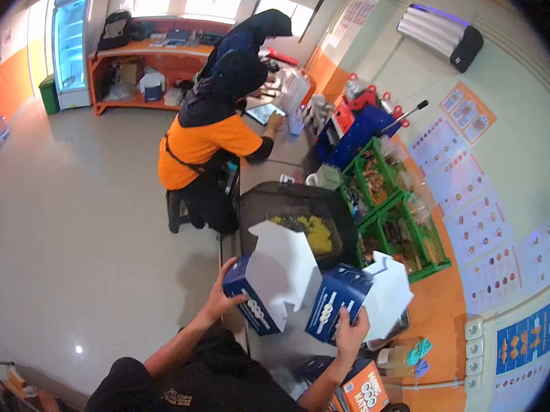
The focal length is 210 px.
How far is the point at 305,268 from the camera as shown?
506mm

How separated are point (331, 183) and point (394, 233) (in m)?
0.352

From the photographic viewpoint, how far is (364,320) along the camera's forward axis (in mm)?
354

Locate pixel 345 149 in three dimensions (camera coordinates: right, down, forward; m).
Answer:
(0.334, -0.272, 0.942)

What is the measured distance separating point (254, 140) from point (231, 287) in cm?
64.9

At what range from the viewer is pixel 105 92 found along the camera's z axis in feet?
4.935

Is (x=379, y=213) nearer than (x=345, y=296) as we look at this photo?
No

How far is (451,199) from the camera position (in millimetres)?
681

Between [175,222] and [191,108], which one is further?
[175,222]

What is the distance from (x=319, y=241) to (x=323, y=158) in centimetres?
49.0

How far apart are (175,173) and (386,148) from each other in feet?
3.237

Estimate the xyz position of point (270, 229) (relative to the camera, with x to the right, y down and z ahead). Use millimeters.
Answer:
(-9, 53, 480)

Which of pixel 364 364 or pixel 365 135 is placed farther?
pixel 365 135

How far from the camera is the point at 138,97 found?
5.838 feet

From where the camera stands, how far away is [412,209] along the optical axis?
0.623 metres

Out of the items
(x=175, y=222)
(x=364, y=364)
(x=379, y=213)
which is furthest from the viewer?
(x=175, y=222)

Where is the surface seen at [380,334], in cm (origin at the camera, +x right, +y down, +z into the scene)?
(29.0, 34.2, 44.0)

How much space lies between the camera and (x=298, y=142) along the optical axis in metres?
1.219

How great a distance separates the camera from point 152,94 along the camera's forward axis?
1749mm

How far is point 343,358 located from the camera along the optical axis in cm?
33.0

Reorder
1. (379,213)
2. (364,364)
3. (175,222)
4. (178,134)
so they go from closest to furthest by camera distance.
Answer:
(364,364)
(379,213)
(178,134)
(175,222)

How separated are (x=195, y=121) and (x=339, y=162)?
683 mm

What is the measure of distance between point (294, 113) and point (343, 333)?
1.170 metres
